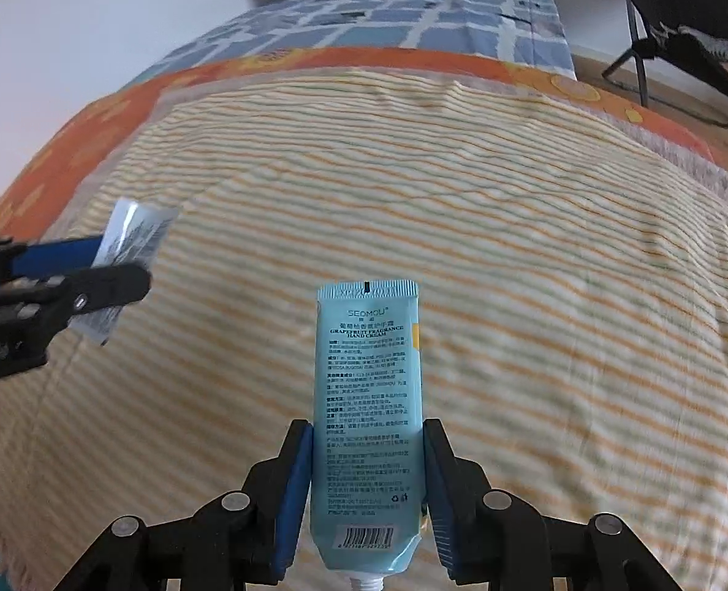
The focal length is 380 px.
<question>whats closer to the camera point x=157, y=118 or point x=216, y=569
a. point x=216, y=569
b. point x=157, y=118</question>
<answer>a</answer>
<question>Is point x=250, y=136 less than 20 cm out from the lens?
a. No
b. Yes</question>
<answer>a</answer>
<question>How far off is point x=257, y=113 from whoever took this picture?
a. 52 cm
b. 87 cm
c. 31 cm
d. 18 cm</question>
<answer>c</answer>
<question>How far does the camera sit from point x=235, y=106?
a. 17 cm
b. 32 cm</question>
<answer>b</answer>
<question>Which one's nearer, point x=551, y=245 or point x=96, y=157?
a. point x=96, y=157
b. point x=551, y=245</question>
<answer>b</answer>
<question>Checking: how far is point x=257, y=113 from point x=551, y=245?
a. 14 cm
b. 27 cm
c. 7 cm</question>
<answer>b</answer>
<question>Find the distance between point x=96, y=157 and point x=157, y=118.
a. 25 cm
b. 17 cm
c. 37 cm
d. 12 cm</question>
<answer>d</answer>
